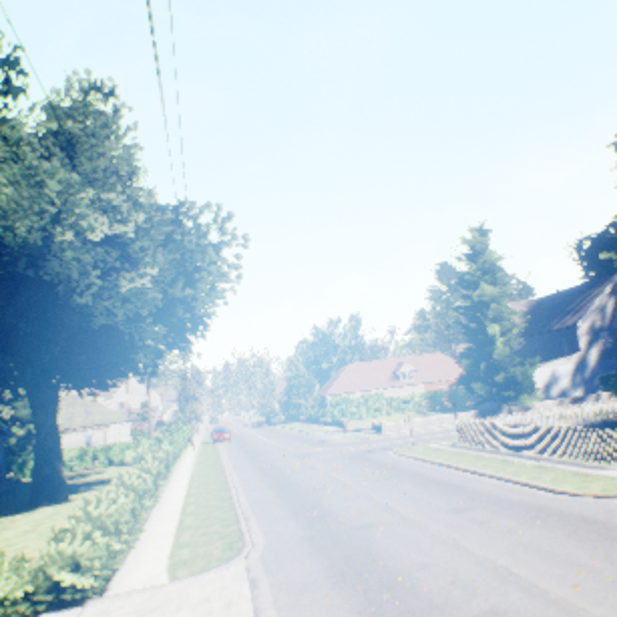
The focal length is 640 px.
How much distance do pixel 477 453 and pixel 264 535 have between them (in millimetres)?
14509

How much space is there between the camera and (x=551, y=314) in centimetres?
6444

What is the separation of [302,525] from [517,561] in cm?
776

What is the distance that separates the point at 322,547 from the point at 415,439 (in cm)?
2745

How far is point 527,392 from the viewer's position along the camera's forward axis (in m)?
51.5

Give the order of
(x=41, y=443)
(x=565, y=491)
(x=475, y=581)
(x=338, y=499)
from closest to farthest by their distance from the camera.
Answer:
1. (x=475, y=581)
2. (x=565, y=491)
3. (x=338, y=499)
4. (x=41, y=443)

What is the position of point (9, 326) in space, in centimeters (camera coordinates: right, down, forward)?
(-1262, 78, 2768)

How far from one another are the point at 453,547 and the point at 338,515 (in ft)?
19.6

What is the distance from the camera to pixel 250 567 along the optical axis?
14589 mm

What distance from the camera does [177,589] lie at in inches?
530

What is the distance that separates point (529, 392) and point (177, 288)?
3169 centimetres

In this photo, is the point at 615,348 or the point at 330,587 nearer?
the point at 330,587

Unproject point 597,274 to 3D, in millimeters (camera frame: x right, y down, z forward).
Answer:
(33255, -3850, 72491)

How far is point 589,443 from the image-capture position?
22662 mm

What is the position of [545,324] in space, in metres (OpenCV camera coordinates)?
(23.80, 1.65, 63.49)

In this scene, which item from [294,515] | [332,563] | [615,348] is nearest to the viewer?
[332,563]

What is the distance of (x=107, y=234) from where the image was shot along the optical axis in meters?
26.6

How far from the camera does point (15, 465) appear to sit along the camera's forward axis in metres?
52.1

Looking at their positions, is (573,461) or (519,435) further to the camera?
(519,435)

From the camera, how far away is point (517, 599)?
10.3 meters

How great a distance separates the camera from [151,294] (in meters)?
28.7

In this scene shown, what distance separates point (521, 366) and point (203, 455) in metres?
26.8

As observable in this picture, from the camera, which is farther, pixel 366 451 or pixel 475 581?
pixel 366 451
